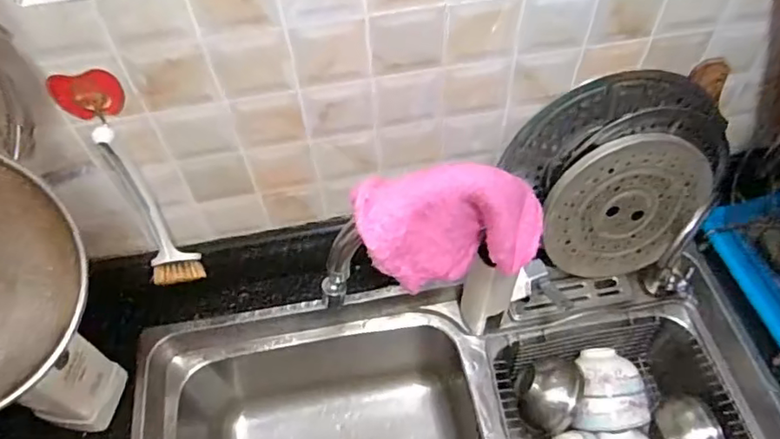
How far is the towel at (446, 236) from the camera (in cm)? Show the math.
Edge pixels: (361, 241), (542, 208)
True size parallel to the image plane ≈ 17.2 cm
Size in pixels = √((542 - 361)² + (241 - 208)²) = 184 px
Focal length ≈ 580 px
Depth = focal length × true size / size in pixels = 580 × 17.2 / 184 = 54.2 cm
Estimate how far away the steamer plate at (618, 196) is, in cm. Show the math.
Edge pixels: (545, 200), (709, 200)
True size parallel to the image plane ≈ 21.9 cm
Size in pixels = 709 - 545 = 164 px
Depth = focal length × true size / size in pixels = 580 × 21.9 / 164 = 77.5 cm
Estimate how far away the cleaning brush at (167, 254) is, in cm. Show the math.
Edge pixels: (108, 124), (175, 283)
True size parallel to the image plane ≈ 18.7 cm
Size in pixels = √((175 - 108)² + (283 - 124)²) = 173 px
Depth = focal length × true size / size in pixels = 580 × 18.7 / 173 = 62.7 cm
